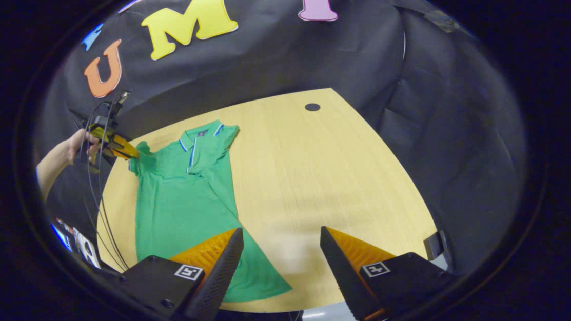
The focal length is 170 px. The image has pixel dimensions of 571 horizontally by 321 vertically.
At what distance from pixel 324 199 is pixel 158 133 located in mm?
748

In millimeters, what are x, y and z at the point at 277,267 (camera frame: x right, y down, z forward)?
(-10, 209, 229)

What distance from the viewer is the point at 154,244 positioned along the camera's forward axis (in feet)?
0.789

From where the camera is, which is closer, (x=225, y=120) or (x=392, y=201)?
(x=392, y=201)

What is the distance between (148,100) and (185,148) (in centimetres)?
34.4

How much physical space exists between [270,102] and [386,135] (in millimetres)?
649

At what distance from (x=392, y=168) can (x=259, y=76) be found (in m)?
0.555

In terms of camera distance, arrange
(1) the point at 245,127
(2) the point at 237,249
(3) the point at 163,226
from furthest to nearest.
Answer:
(1) the point at 245,127 → (3) the point at 163,226 → (2) the point at 237,249

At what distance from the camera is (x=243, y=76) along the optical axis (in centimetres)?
52.2

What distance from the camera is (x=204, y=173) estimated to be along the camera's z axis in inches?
14.78

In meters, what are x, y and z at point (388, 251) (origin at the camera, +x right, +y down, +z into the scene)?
(0.192, 0.188, 0.214)

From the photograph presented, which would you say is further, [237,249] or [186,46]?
[186,46]

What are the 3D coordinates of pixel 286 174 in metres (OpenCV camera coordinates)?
(0.001, 0.034, 0.365)

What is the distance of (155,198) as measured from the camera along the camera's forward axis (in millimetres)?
333

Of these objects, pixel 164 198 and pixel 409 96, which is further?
pixel 409 96

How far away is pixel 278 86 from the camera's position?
599mm

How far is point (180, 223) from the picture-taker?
11.32 inches

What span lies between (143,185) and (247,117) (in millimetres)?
447

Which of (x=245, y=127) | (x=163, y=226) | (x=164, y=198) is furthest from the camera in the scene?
(x=245, y=127)

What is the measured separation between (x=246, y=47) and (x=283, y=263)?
2.219ft

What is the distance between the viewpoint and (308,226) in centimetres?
27.8

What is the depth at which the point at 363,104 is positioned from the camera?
69.3cm

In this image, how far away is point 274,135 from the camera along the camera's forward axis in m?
0.461
